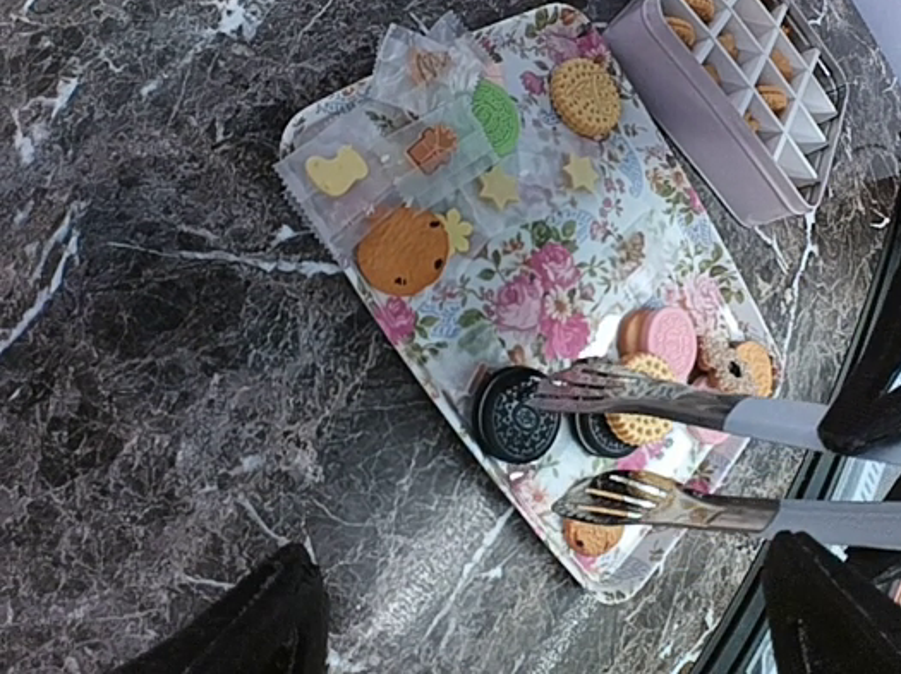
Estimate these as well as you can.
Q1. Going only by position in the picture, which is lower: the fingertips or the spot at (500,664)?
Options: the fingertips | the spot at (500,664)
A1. the spot at (500,664)

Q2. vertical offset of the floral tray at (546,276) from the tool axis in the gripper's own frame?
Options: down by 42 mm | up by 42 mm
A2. down by 42 mm

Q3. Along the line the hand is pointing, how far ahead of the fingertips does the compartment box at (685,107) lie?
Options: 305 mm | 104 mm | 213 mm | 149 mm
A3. 305 mm

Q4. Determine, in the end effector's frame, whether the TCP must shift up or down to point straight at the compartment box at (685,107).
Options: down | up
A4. up

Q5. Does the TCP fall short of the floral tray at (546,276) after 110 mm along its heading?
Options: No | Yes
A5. Yes

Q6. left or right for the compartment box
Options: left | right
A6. right

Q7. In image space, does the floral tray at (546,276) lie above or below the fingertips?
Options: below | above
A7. above

